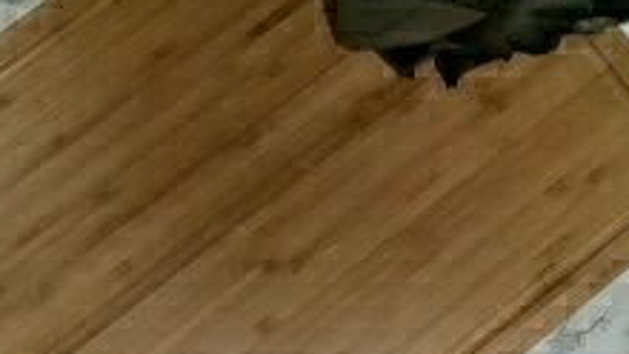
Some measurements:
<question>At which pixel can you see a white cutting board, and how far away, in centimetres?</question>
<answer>No white cutting board in view, so I can't say.</answer>
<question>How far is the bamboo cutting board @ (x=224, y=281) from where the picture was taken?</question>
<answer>43.2 cm</answer>
